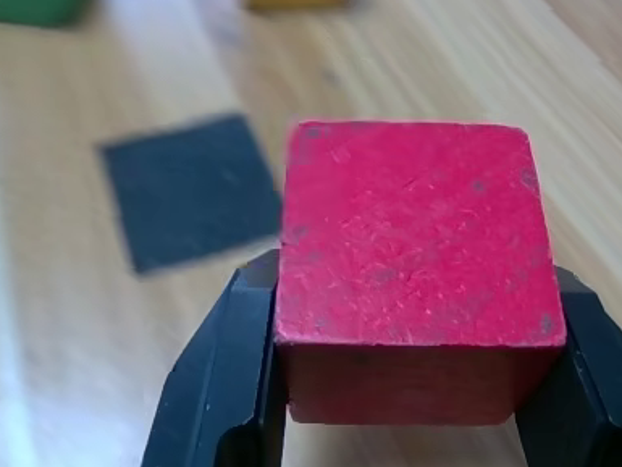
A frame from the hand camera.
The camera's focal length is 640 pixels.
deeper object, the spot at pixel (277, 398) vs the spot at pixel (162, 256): spot at pixel (162, 256)
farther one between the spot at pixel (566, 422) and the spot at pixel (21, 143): spot at pixel (21, 143)
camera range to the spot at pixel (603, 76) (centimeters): 24
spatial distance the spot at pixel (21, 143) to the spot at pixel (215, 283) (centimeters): 8
